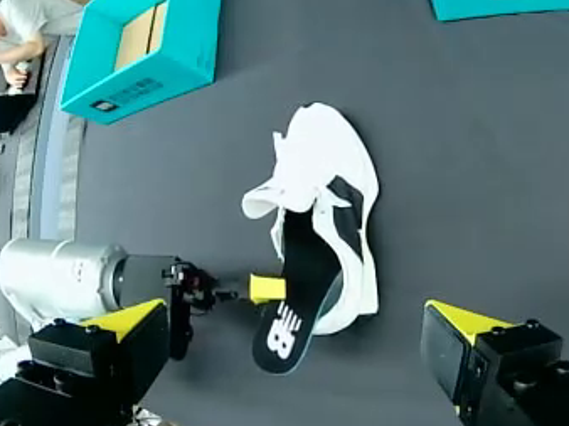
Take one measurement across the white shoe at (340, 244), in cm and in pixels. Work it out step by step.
Actual size ≈ 25.2 cm
Endpoints: (277, 133), (377, 308)
Size in pixels = √((377 - 277)² + (308 - 133)²) = 202 px
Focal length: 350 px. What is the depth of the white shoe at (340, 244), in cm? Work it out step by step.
Depth = focal length · actual size / size in pixels = 350 · 25.2 / 202 = 43.7 cm
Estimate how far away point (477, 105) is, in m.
0.41
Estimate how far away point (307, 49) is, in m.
0.54
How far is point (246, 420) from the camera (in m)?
0.48
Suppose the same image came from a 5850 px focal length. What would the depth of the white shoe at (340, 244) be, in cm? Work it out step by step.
Depth = focal length · actual size / size in pixels = 5850 · 25.2 / 202 = 729.8 cm
